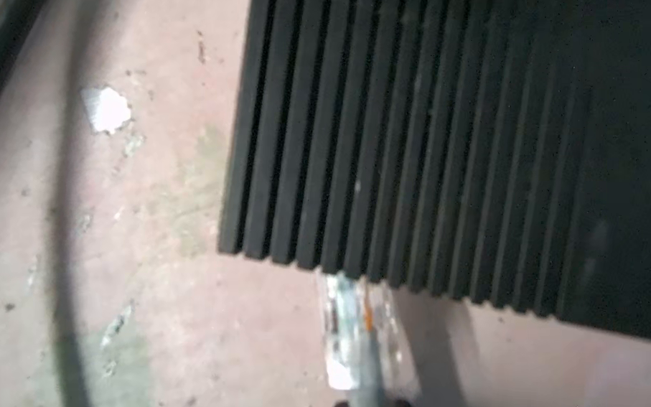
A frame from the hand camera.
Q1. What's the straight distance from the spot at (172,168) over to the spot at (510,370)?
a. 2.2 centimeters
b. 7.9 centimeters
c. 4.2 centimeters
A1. b

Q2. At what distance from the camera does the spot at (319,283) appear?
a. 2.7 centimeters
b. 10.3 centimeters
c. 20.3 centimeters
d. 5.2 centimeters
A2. b

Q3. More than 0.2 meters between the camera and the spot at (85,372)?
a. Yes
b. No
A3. b

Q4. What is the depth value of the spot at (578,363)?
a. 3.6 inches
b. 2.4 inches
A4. a

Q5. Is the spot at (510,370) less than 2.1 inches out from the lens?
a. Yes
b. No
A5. b

